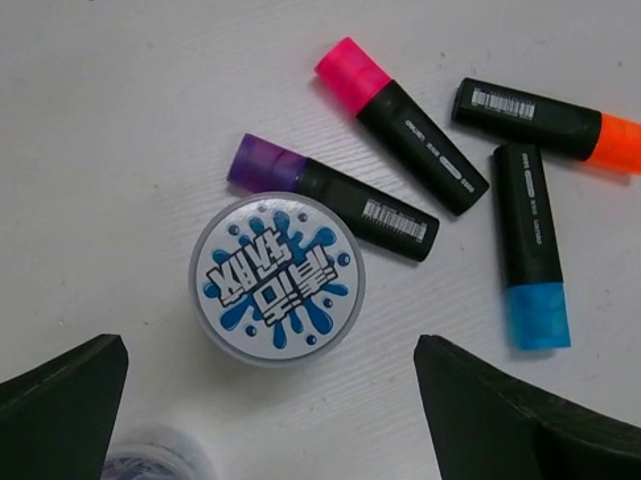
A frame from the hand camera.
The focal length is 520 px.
Operator: Measure the width of the blue splash label from the image.
Robot: approximately 2.4 in
Operator: Next, the distance between the blue splash label at 278,269 and the purple cap at 263,168.
Robot: approximately 3.1 in
Operator: Checking: how far is the purple cap from my camera right now?
Robot: approximately 9.6 in
